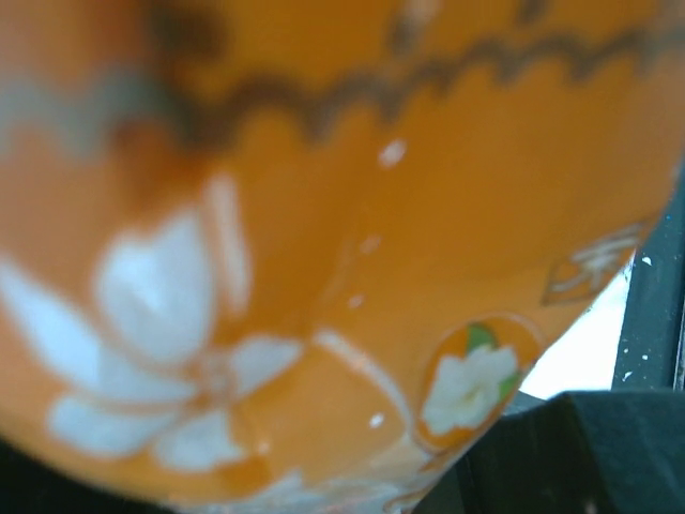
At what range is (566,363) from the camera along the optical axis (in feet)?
0.724

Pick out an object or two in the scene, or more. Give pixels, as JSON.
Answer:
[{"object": "orange bottle", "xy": [321, 268]}]

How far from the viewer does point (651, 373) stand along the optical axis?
22.3 centimetres
